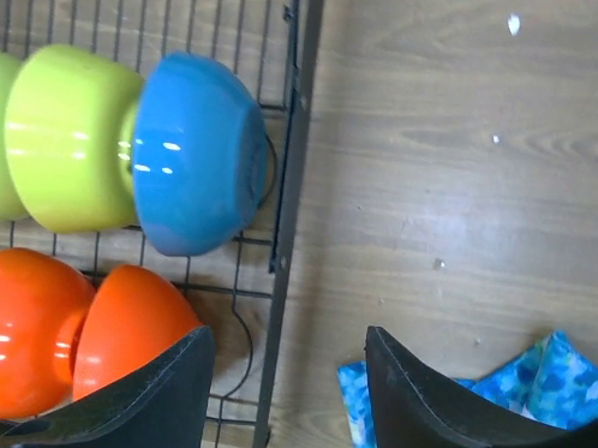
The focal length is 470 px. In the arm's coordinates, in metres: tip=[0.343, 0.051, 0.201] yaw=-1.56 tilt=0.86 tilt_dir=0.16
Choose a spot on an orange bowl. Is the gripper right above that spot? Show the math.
Orange bowl: pixel (13, 315)
Where the gripper would land: (346, 298)
Error right in the image: about -0.175 m
Error up in the image: about -0.002 m
Image right, in the arm's axes = (cos(yaw), sin(yaw)) = (cos(-1.56), sin(-1.56)) = (0.011, -1.000)
Image up, in the arm's axes = (-sin(yaw), cos(yaw)) = (1.000, 0.011)
Move = error right * image right + error up * image up = -0.175 * (0.011, -1.000) + (-0.002) * (1.000, 0.011) = (-0.004, 0.175) m
New position = tip + move = (0.343, 0.051) + (-0.004, 0.175) = (0.339, 0.226) m
Length of the move = sqrt((-0.004)^2 + 0.175^2) = 0.175 m
Lined up (within 0.02 m)? 0.175 >= 0.02, so no
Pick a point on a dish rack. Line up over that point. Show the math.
Dish rack: pixel (259, 30)
Where the gripper would land: (346, 298)
Error right in the image: about -0.058 m
Error up in the image: about 0.189 m
Image right, in the arm's axes = (cos(yaw), sin(yaw)) = (cos(-1.56), sin(-1.56)) = (0.011, -1.000)
Image up, in the arm's axes = (-sin(yaw), cos(yaw)) = (1.000, 0.011)
Move = error right * image right + error up * image up = -0.058 * (0.011, -1.000) + 0.189 * (1.000, 0.011) = (0.188, 0.060) m
New position = tip + move = (0.343, 0.051) + (0.188, 0.060) = (0.531, 0.111) m
Length of the move = sqrt(0.188^2 + 0.060^2) = 0.197 m
Already lined up (within 0.02 m)? 0.197 >= 0.02, so no
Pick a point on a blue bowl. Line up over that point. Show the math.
Blue bowl: pixel (198, 153)
Where the gripper would land: (346, 298)
Error right in the image: about -0.060 m
Error up in the image: about 0.079 m
Image right, in the arm's axes = (cos(yaw), sin(yaw)) = (cos(-1.56), sin(-1.56)) = (0.011, -1.000)
Image up, in the arm's axes = (-sin(yaw), cos(yaw)) = (1.000, 0.011)
Move = error right * image right + error up * image up = -0.060 * (0.011, -1.000) + 0.079 * (1.000, 0.011) = (0.078, 0.061) m
New position = tip + move = (0.343, 0.051) + (0.078, 0.061) = (0.421, 0.112) m
Length of the move = sqrt(0.078^2 + 0.061^2) = 0.099 m
Already lined up (within 0.02 m)? 0.099 >= 0.02, so no
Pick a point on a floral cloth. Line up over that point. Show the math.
Floral cloth: pixel (550, 384)
Where the gripper would land: (346, 298)
Error right in the image: about 0.124 m
Error up in the image: about -0.050 m
Image right, in the arm's axes = (cos(yaw), sin(yaw)) = (cos(-1.56), sin(-1.56)) = (0.011, -1.000)
Image up, in the arm's axes = (-sin(yaw), cos(yaw)) = (1.000, 0.011)
Move = error right * image right + error up * image up = 0.124 * (0.011, -1.000) + (-0.050) * (1.000, 0.011) = (-0.049, -0.125) m
New position = tip + move = (0.343, 0.051) + (-0.049, -0.125) = (0.294, -0.074) m
Length of the move = sqrt((-0.049)^2 + (-0.125)^2) = 0.134 m
Already lined up (within 0.02 m)? 0.134 >= 0.02, so no
